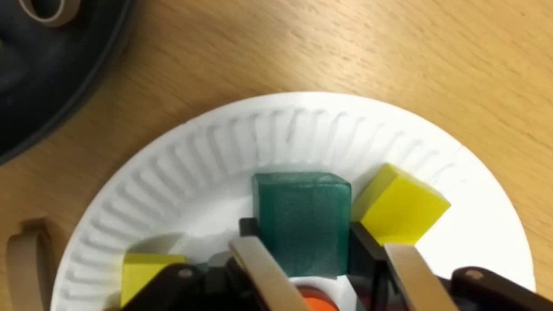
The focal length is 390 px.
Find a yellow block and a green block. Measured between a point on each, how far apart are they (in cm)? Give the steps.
Yellow block: at (398, 206), depth ≈ 16.6 cm
Green block: at (301, 199), depth ≈ 15.2 cm
Offset in the image plane ≈ 4.4 cm
Depth offset = 16.6 - 15.2 = 1.4 cm
Total distance = √(offset in the image plane² + depth offset²) = √(4.4² + 1.4²) = 4.6 cm
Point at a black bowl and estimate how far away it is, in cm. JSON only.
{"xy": [23, 94], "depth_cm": 16.8}
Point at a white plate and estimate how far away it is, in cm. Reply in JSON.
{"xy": [176, 194], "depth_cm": 17.5}
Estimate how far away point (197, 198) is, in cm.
17.8
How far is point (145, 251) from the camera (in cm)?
18.2
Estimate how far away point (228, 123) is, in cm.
16.3
